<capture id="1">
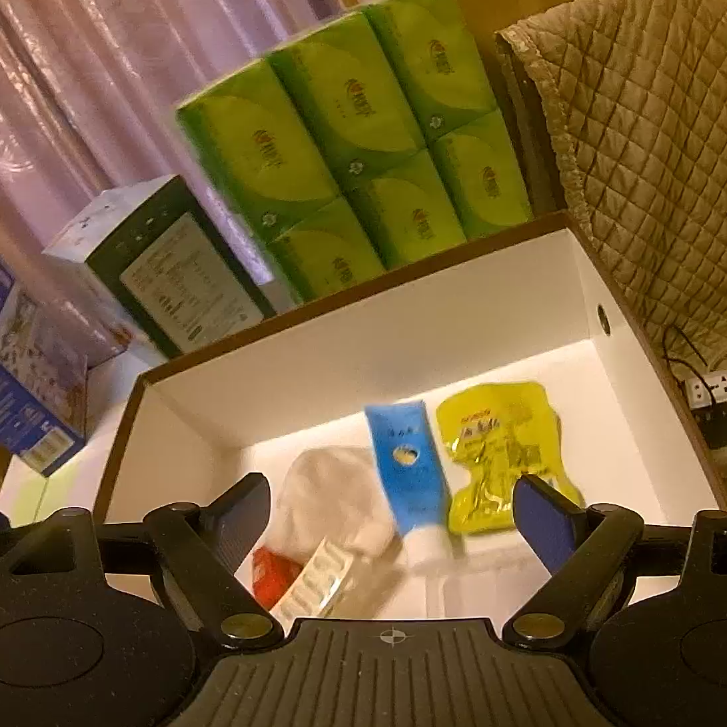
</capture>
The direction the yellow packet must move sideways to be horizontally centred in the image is left.
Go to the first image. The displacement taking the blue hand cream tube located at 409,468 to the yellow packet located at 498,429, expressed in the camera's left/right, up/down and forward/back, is 58 millimeters to the right, 28 millimeters up and 16 millimeters back.
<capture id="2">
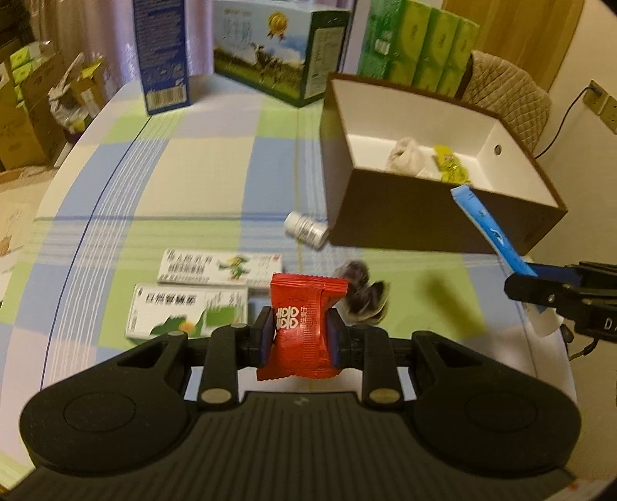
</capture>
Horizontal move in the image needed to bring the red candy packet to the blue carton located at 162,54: left.
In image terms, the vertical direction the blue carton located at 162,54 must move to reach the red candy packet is down.
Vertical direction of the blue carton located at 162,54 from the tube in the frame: up
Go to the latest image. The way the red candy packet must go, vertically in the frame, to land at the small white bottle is up.
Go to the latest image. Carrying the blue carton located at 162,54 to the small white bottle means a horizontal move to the right in the frame.
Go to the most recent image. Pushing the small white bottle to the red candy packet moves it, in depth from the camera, closer
